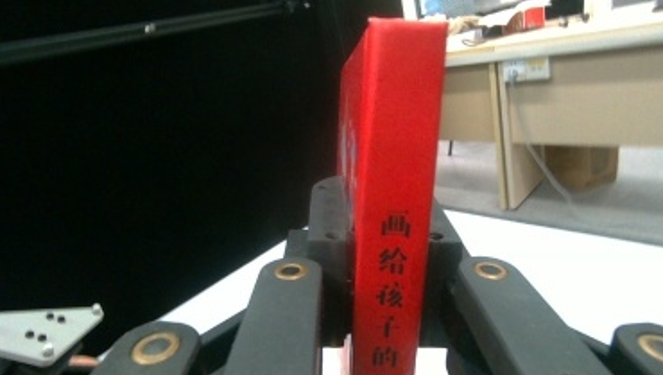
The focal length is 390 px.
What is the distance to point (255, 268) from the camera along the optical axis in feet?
1.747

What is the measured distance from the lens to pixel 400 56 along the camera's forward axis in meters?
0.062

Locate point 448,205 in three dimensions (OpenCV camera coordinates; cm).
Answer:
(60.1, 9.1, 199.3)

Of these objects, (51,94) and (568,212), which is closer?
(51,94)

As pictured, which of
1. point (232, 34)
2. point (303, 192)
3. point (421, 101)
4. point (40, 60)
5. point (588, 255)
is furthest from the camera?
point (303, 192)

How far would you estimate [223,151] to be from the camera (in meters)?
1.269

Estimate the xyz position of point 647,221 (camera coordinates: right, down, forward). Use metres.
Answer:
(1.249, 0.134, 1.529)

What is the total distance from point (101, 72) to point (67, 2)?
0.177m

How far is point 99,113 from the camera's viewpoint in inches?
39.89

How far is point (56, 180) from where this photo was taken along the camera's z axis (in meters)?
0.962

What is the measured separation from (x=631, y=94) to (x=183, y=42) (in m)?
1.484

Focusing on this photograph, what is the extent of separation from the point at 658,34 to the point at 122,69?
5.249 ft

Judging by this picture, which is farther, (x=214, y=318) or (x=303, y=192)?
(x=303, y=192)

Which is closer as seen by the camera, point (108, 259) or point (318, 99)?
point (108, 259)

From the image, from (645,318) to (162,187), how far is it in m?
1.120

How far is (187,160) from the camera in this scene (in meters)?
1.187

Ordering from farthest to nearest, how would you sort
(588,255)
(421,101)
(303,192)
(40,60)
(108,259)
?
(303,192)
(108,259)
(40,60)
(588,255)
(421,101)

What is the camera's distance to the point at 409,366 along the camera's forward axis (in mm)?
77

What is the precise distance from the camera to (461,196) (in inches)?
80.46

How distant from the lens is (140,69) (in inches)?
42.27

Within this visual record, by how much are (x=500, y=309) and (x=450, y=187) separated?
87.12 inches

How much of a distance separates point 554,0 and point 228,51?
144.0 cm

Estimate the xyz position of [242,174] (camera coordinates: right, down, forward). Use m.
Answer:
(-0.302, -0.043, 1.332)
